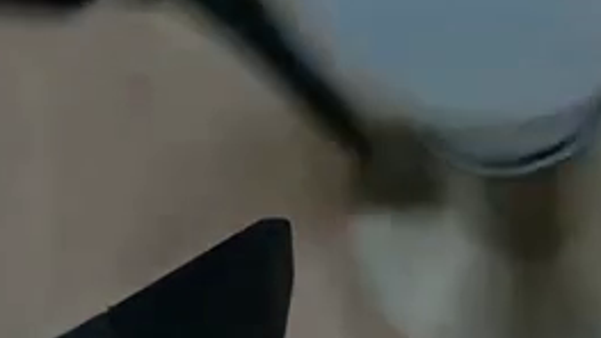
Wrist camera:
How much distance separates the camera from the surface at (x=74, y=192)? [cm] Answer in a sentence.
From the lens, the surface at (x=74, y=192) is about 25.8 cm away.
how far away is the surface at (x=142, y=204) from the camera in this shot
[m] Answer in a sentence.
The camera sees the surface at (x=142, y=204) at a depth of 0.249 m.
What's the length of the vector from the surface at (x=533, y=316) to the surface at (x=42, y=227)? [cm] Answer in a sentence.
The distance from the surface at (x=533, y=316) to the surface at (x=42, y=227) is 15.7 cm.
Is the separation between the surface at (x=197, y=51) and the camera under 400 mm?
yes
